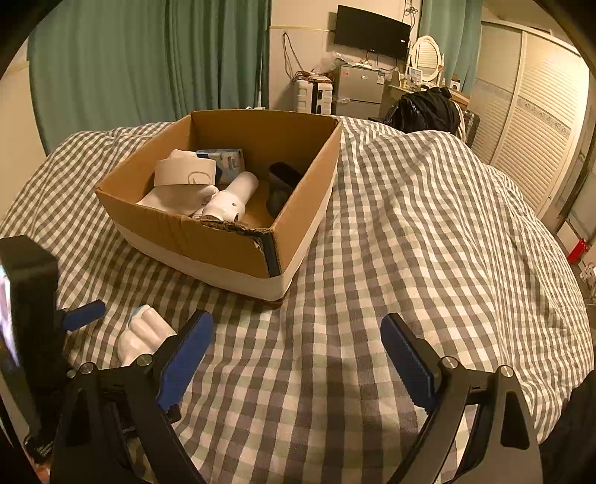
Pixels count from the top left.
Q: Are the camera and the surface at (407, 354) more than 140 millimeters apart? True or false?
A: False.
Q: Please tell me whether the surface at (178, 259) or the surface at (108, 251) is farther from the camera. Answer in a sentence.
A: Looking at the surface at (178, 259) and the surface at (108, 251), the one further back is the surface at (108, 251).
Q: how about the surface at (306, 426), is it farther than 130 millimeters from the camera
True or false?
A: False.
